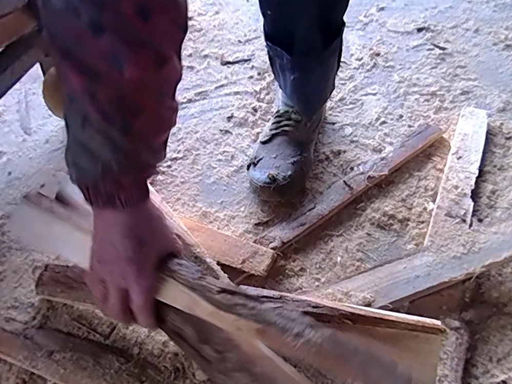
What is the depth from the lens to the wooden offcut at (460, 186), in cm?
55.7
